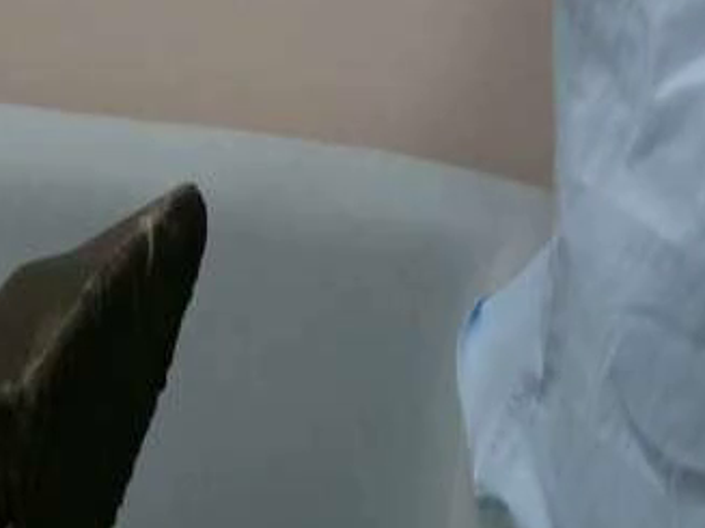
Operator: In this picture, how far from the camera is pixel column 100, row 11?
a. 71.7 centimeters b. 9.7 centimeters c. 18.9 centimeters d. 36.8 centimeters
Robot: a. 71.7 centimeters
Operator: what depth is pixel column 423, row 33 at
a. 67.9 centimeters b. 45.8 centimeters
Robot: a. 67.9 centimeters
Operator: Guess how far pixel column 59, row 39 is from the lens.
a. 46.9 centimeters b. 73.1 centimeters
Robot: b. 73.1 centimeters
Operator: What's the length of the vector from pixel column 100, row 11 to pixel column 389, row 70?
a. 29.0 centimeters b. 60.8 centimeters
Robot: a. 29.0 centimeters
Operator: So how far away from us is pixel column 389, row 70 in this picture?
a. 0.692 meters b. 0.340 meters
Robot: a. 0.692 meters
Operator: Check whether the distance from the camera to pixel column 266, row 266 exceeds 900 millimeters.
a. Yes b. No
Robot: b. No
